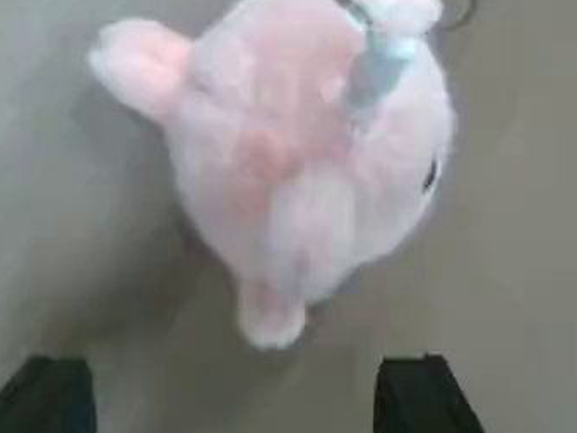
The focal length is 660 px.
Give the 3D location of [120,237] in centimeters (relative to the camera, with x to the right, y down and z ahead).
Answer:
(-5.4, 0.6, 21.4)

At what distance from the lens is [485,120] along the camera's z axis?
230 mm

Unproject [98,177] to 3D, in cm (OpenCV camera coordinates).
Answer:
(-6.0, -1.3, 21.0)

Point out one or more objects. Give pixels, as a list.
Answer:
- pink doll (302,160)

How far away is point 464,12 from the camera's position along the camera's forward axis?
0.222m

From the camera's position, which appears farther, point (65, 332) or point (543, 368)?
point (543, 368)

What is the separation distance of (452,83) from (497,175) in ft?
0.120

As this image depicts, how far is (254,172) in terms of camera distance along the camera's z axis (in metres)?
0.155

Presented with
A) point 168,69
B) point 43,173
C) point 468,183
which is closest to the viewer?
point 168,69

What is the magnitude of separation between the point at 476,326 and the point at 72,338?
14.0cm

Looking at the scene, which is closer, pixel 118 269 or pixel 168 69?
pixel 168 69

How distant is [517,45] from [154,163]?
13.1cm

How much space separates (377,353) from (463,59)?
107 mm

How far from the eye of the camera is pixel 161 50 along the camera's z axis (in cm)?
18.6

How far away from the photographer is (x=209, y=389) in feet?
0.748

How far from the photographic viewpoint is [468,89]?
0.744 ft

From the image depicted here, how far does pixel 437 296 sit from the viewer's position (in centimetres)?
23.7

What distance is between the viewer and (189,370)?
0.225m
